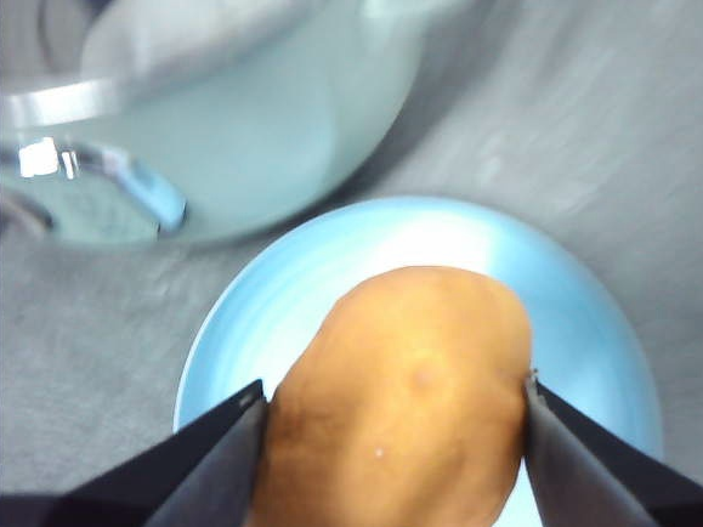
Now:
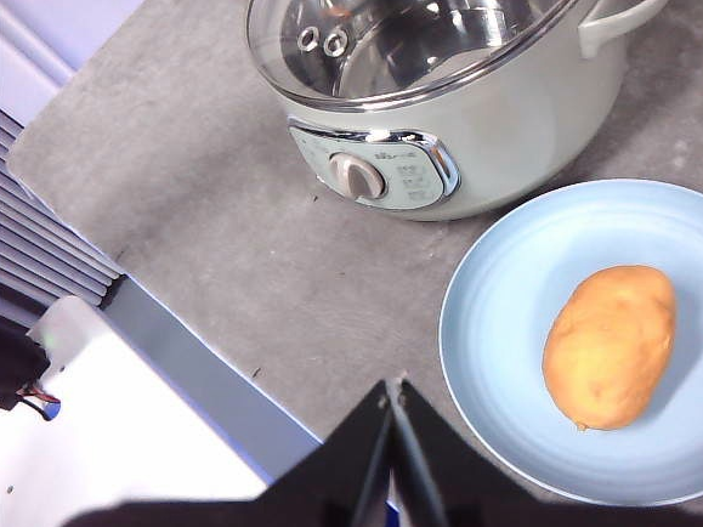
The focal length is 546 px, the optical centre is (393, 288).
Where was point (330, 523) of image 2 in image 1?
on the gripper
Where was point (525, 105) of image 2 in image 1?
[283, 102]
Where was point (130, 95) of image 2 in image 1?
out of view
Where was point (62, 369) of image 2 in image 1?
out of view
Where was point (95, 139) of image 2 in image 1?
out of view
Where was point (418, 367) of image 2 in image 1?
hidden
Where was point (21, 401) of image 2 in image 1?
out of view
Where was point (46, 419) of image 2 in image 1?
out of view
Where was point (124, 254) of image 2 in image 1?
out of view
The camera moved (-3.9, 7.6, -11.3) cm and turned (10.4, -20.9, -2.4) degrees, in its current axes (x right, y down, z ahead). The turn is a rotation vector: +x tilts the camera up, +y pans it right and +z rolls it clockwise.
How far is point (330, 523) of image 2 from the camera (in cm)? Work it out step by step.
Same point in image 1: it moves with the camera, so can't triangulate
Estimated depth ~ 6.0 cm
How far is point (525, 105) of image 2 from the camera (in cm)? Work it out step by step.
Same point in image 1: (283, 102)
Lens distortion: small
Without the rotation = (283, 102) rotated by (-10.4, 20.9, 2.4) degrees = (491, 209)
Parallax in y = 209 - 105 = 104 px
Pixels from centre = 209 - 288 = -79 px
Depth = (focal length * move down - pixels from centre * move ahead) / parallax = (546 * 7.6 - (-79) * (-11.3)) / 104 = (4149.6 - 892.7) / 104 = 3256.9 / 104 = 31.3 cm
